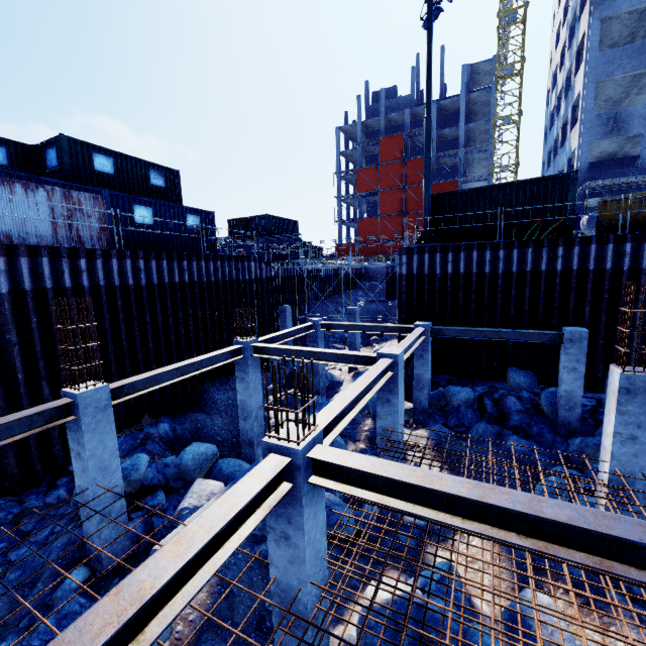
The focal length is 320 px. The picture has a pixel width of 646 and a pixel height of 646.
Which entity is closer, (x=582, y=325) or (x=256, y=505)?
(x=256, y=505)

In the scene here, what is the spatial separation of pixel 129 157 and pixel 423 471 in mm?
19813

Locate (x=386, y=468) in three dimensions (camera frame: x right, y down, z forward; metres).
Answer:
(0.74, 1.72, 3.80)

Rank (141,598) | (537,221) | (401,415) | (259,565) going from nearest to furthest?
(141,598) → (259,565) → (401,415) → (537,221)

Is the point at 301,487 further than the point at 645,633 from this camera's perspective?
No

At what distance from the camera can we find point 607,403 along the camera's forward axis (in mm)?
7004

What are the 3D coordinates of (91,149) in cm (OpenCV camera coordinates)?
(-1074, -802, 1497)

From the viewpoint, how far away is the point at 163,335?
1314cm

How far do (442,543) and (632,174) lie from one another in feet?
89.9

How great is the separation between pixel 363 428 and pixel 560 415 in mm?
7286

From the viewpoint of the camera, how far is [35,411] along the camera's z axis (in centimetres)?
582

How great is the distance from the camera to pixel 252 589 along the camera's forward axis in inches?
263

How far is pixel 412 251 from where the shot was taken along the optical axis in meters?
15.1

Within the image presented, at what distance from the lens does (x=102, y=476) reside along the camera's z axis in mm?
6715

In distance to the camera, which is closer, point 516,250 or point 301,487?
point 301,487

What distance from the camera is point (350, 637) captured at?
577 cm

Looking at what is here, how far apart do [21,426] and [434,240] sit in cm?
1542

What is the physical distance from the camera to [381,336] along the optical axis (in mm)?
25359

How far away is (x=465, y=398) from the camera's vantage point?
43.0ft

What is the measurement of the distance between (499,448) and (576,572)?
4.19 metres

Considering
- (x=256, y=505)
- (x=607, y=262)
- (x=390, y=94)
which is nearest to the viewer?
(x=256, y=505)

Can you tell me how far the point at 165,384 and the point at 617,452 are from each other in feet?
33.5

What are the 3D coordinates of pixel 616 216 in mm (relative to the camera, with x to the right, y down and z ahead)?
(12213, -4435, 13453)
